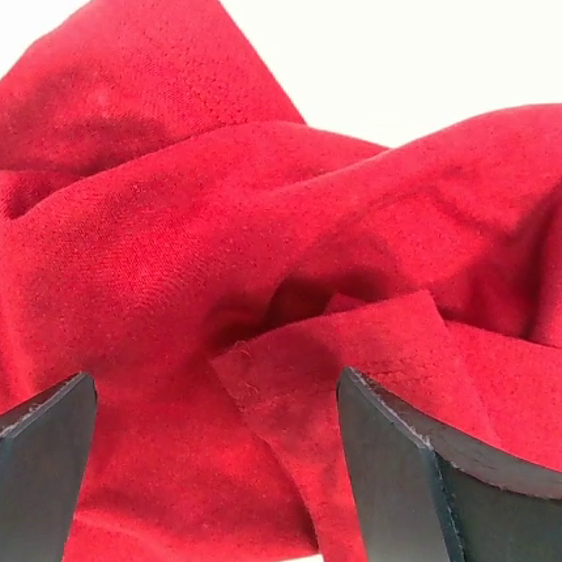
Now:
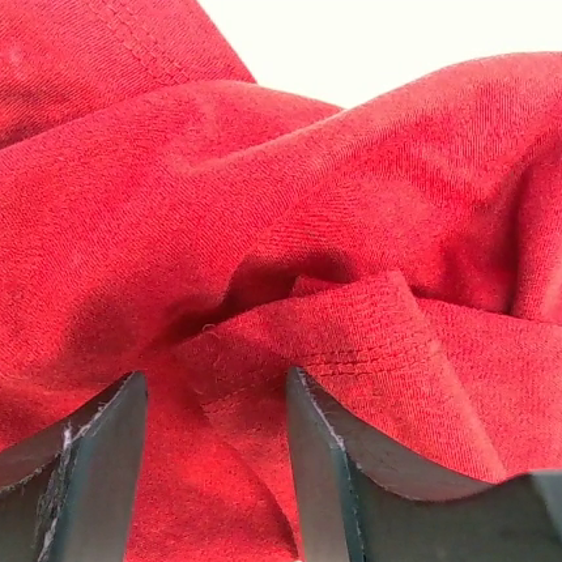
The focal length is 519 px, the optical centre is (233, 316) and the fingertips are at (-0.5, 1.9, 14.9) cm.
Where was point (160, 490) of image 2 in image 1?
[198, 479]
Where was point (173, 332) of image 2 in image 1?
[218, 339]
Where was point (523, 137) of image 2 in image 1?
[548, 179]
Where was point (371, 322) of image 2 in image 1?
[401, 336]
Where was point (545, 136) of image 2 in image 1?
out of view
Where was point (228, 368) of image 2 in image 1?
[266, 373]
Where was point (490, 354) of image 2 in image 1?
[507, 374]
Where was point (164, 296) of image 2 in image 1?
[215, 306]
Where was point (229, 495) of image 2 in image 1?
[259, 488]
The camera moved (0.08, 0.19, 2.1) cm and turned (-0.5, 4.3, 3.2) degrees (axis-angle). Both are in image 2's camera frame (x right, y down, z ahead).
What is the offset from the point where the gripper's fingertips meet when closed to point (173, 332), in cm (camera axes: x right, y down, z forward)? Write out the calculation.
In image 1: (218, 339)
Lens distortion: small
Corrected for the turn = (218, 339) rotated by (0.5, -4.3, -3.2) degrees = (180, 336)
Disparity in x = 180 - 173 = 7 px, too small to triangulate
Estimated depth ~ 15.0 cm
Right of the camera = (x - centre x) * depth / focal length = (173 - 233) * 15.0 / 519 = -1.7 cm
Down from the camera = (y - centre y) * depth / focal length = (332 - 316) * 15.0 / 519 = 0.5 cm
Offset = (right, down, depth) - fingertips = (-1.7, 0.5, 15.0) - (-0.5, 1.9, 14.9) = (-1.2, -1.4, 0.1) cm
Between the fingers? maybe
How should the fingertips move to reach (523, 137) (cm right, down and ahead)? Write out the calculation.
In image 1: (548, 179)
Lens distortion: small
Corrected for the turn = (548, 179) rotated by (0.5, -4.3, -3.2) degrees = (490, 164)
Disparity in x = 490 - 523 = -33 px
Pixels from centre = 490 - 233 = 257 px
Depth = (focal length * move right - pixels from centre * move ahead) / disparity = (519 * 0.08 - 257 * 2.1) / (-33) = (41.52 - 539.7) / (-33) = -498.18 / (-33) = 15.1 cm
Right of the camera = (x - centre x) * depth / focal length = (523 - 233) * 15.1 / 519 = 8.4 cm
Down from the camera = (y - centre y) * depth / focal length = (137 - 316) * 15.1 / 519 = -5.2 cm
Offset = (right, down, depth) - fingertips = (8.4, -5.2, 15.1) - (-0.5, 1.9, 14.9) = (8.9, -7.1, 0.2) cm
Between the fingers? no
